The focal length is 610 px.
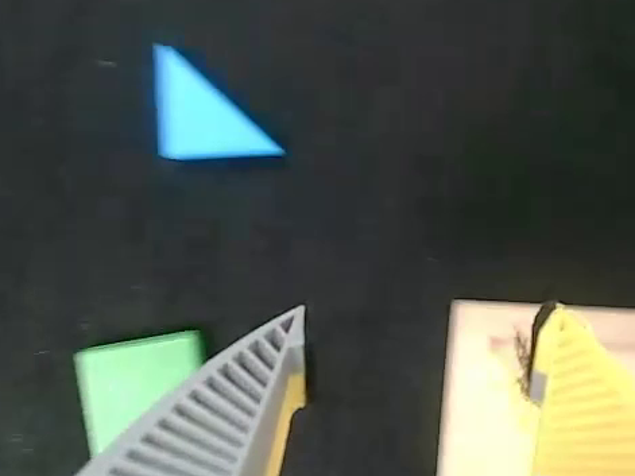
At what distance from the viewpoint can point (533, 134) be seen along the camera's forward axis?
7.27 inches

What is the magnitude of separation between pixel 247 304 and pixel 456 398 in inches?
2.74

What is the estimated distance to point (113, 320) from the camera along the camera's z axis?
0.190 m

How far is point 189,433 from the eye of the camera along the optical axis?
95 millimetres

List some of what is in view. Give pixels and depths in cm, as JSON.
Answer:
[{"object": "green square", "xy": [128, 382], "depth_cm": 18.1}, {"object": "light blue triangle", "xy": [198, 119], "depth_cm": 17.9}]

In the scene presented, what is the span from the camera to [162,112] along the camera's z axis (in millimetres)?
186

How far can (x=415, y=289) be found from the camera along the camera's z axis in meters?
0.188

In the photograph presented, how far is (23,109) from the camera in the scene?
18.7cm

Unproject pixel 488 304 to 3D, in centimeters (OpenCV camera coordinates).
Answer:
(5.2, 2.0, 18.6)

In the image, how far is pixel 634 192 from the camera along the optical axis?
0.185 metres

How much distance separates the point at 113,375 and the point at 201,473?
10.3cm

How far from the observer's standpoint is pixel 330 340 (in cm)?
18.9

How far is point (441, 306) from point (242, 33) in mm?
103

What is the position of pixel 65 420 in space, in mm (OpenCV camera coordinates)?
(-76, 55, 191)

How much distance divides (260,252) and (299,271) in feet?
0.043
